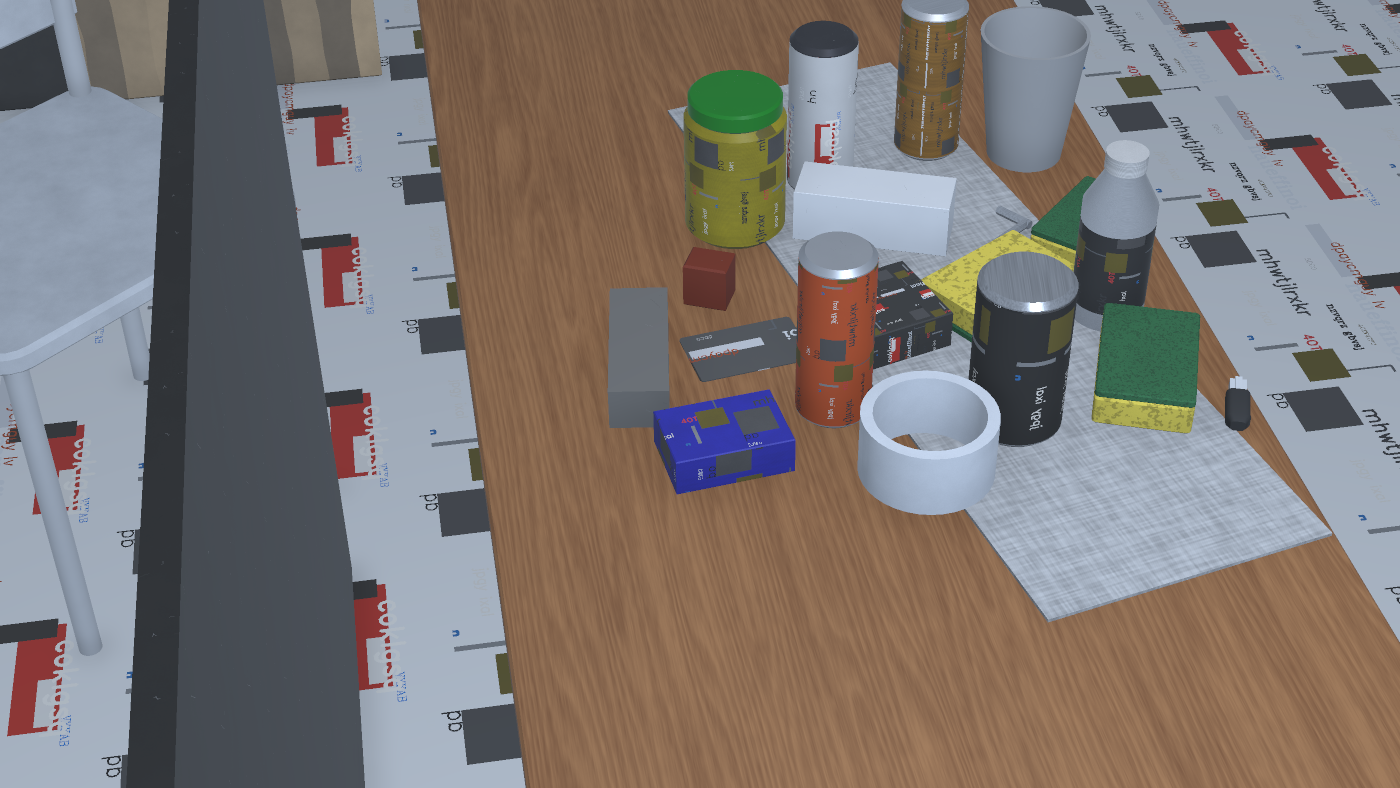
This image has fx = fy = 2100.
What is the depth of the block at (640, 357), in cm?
147.0
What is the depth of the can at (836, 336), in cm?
149.7
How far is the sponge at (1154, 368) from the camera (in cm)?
143.5
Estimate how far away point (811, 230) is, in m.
1.624
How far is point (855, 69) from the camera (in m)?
1.618
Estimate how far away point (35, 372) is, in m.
2.978
